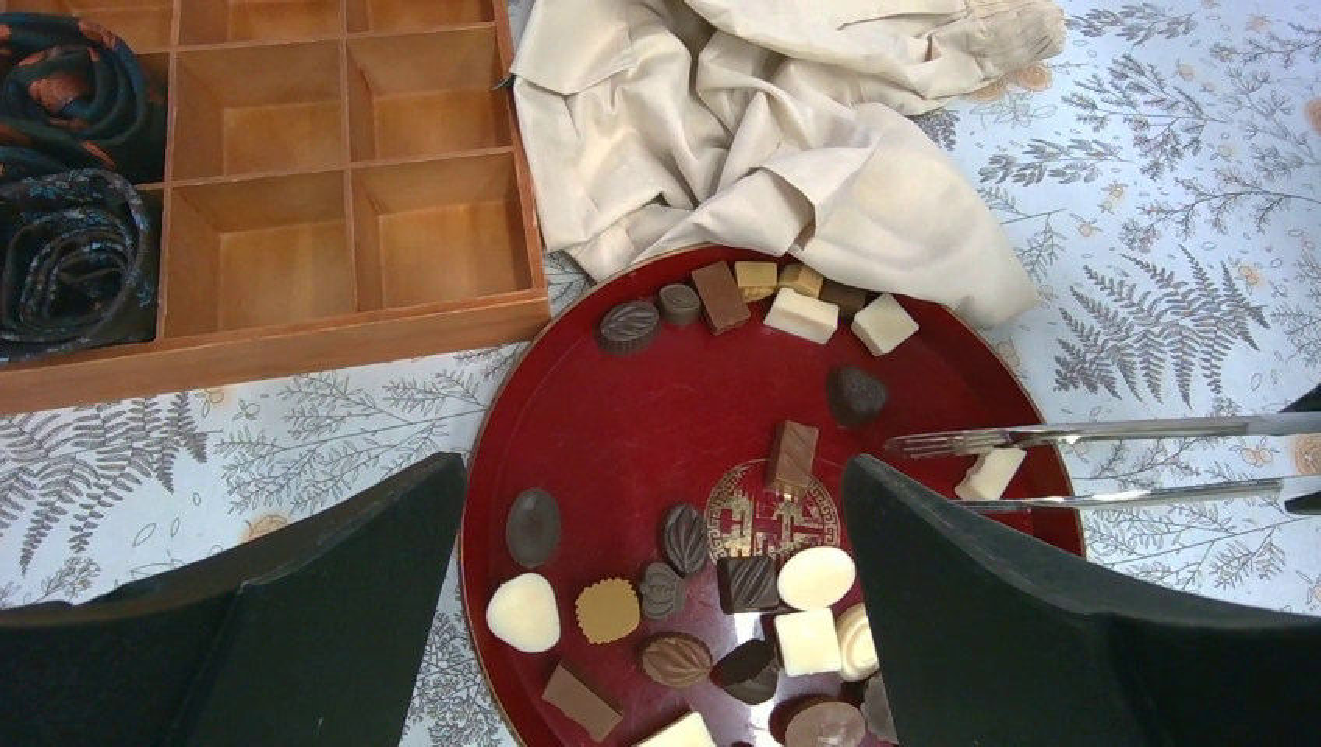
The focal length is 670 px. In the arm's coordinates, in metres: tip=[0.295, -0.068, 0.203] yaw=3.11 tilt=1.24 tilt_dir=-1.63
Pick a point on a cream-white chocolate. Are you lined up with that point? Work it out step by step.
Cream-white chocolate: at (882, 327)
Spot straight below the gripper: (628, 556)
Error right in the image ≈ 0.135 m
Error up in the image ≈ 0.120 m
Image right, in the arm's axes = (cos(yaw), sin(yaw)) = (cos(3.11), sin(3.11)) = (-1.000, 0.032)
Image up, in the arm's axes = (-sin(yaw), cos(yaw)) = (-0.032, -1.000)
Move = error right × image right + error up × image up = 0.135 × (-1.000, 0.032) + 0.120 × (-0.032, -1.000) = (-0.139, -0.116) m
Target = tip + move = (0.295, -0.068) + (-0.139, -0.116) = (0.156, -0.184) m
Length of the move = √((-0.139)² + (-0.116)²) = 0.181 m
Lined up (within 0.02 m)? 0.181 ≥ 0.02, so no
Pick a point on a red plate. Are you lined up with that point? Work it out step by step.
Red plate: at (634, 434)
Spot straight below the gripper: (628, 556)
Error right in the image ≈ 0.002 m
Error up in the image ≈ 0.060 m
Image right, in the arm's axes = (cos(yaw), sin(yaw)) = (cos(3.11), sin(3.11)) = (-1.000, 0.032)
Image up, in the arm's axes = (-sin(yaw), cos(yaw)) = (-0.032, -1.000)
Move = error right × image right + error up × image up = 0.002 × (-1.000, 0.032) + 0.060 × (-0.032, -1.000) = (-0.004, -0.060) m
Target = tip + move = (0.295, -0.068) + (-0.004, -0.060) = (0.291, -0.128) m
Length of the move = √((-0.004)² + (-0.060)²) = 0.060 m
Lined up (within 0.02 m)? 0.060 ≥ 0.02, so no
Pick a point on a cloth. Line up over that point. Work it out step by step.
Cloth: at (717, 131)
Spot straight below the gripper: (628, 556)
Error right in the image ≈ 0.047 m
Error up in the image ≈ 0.237 m
Image right, in the arm's axes = (cos(yaw), sin(yaw)) = (cos(3.11), sin(3.11)) = (-1.000, 0.032)
Image up, in the arm's axes = (-sin(yaw), cos(yaw)) = (-0.032, -1.000)
Move = error right × image right + error up × image up = 0.047 × (-1.000, 0.032) + 0.237 × (-0.032, -1.000) = (-0.055, -0.235) m
Target = tip + move = (0.295, -0.068) + (-0.055, -0.235) = (0.240, -0.303) m
Length of the move = √((-0.055)² + (-0.235)²) = 0.241 m
Lined up to begin with (within 0.02 m)? 0.241 ≥ 0.02, so no
